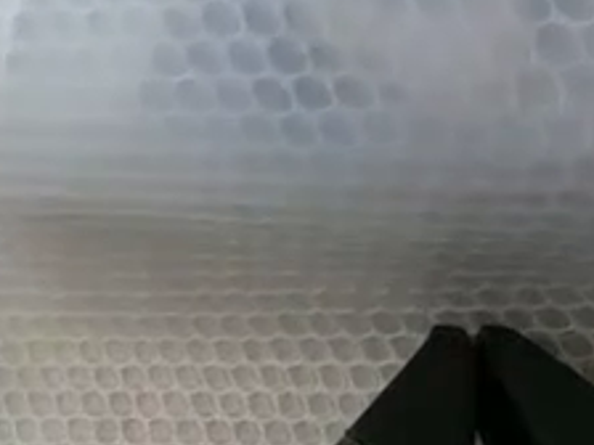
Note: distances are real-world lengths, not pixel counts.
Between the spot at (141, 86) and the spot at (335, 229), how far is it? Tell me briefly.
It's about 3.1 cm.
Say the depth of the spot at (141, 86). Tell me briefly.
Maybe 11.3 cm.
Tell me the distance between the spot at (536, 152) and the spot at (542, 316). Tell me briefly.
About 2.0 cm apart.
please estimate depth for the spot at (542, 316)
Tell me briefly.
10.1 cm or so.
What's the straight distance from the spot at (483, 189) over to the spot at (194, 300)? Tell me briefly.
approx 4.0 cm
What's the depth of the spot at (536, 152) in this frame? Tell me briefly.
Around 9.8 cm.
